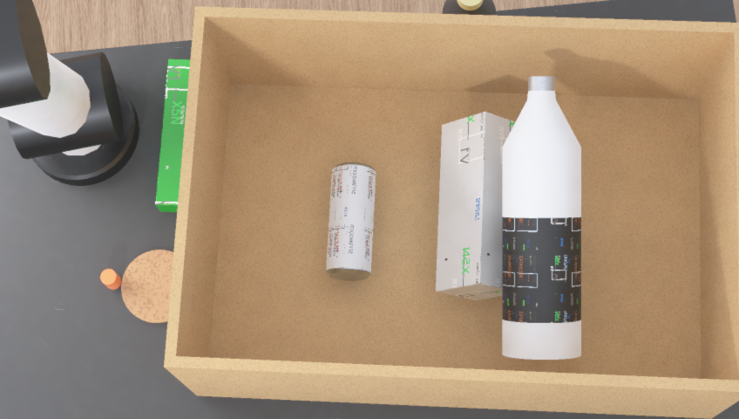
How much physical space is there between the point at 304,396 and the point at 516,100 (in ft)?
1.47

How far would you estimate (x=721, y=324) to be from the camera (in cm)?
158.1

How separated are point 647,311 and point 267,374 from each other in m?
0.48

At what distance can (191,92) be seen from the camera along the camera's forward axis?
1.58 m

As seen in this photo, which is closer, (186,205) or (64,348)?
(186,205)

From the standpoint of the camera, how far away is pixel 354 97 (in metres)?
1.80

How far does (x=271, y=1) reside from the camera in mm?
2638

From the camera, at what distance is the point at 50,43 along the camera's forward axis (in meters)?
2.63

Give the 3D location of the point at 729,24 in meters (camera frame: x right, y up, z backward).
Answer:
(0.390, 0.199, -1.570)

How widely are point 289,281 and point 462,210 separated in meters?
0.23

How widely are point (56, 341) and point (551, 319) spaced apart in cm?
59.3

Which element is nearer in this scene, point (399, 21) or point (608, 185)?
point (399, 21)

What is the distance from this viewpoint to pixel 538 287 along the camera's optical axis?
1.59 m

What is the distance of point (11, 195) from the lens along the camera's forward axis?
5.856 feet

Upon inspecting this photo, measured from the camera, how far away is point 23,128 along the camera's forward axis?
165.4 cm

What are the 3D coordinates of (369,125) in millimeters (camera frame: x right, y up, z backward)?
(-1, 103, -1786)
